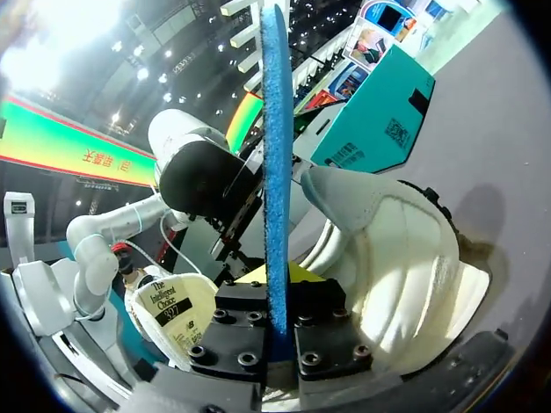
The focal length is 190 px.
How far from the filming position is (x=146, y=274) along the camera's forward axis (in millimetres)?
1015

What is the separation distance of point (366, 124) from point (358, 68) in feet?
27.282

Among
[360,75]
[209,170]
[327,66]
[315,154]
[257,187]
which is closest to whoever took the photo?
[209,170]

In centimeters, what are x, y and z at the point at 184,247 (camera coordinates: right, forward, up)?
(-145.5, 267.8, -66.5)

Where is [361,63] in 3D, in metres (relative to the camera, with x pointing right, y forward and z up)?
(3.315, 5.047, 5.473)

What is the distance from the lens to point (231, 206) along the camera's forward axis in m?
0.183

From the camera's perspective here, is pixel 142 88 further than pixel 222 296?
Yes

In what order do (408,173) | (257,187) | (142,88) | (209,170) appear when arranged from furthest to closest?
1. (142,88)
2. (408,173)
3. (257,187)
4. (209,170)

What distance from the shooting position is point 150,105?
413.4 cm

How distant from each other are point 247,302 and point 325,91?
7942 millimetres

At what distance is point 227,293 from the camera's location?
75mm

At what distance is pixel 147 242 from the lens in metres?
5.813

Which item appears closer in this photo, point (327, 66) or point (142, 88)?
point (142, 88)

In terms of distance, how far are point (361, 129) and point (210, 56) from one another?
21.623ft

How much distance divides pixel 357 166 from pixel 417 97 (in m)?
0.222

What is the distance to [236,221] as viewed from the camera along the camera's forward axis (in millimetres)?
188

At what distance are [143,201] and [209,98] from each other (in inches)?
261.85

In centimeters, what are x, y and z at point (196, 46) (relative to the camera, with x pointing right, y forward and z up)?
(-245.5, 366.4, 477.7)

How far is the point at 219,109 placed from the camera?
6.239m

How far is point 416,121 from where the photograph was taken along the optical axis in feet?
0.812

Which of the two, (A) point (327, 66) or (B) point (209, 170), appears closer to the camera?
(B) point (209, 170)

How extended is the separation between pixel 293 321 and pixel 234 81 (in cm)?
753.1

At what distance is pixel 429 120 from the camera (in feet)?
0.728
